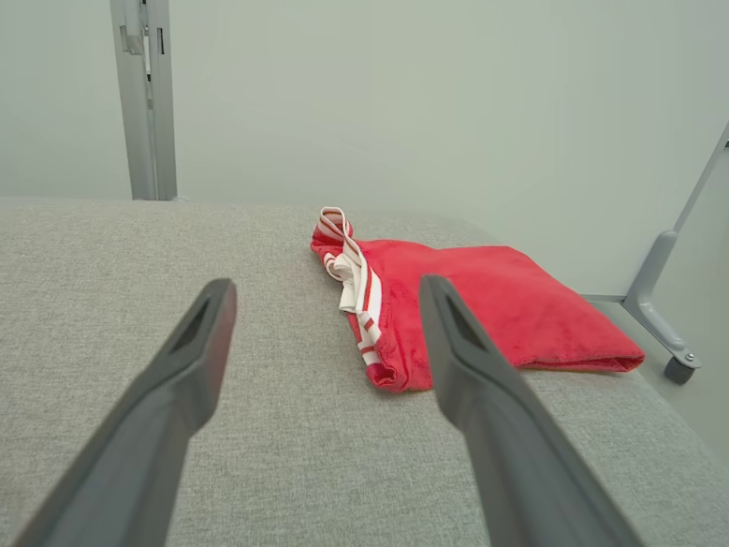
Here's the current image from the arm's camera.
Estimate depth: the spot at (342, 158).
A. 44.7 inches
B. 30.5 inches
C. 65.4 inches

B

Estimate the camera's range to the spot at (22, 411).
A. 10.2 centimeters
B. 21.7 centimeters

B

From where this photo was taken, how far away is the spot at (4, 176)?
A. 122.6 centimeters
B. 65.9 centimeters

B

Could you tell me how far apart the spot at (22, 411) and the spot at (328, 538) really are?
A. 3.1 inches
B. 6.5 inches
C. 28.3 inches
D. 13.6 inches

B

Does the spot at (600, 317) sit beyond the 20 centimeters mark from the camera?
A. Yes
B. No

A

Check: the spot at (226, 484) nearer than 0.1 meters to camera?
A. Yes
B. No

B

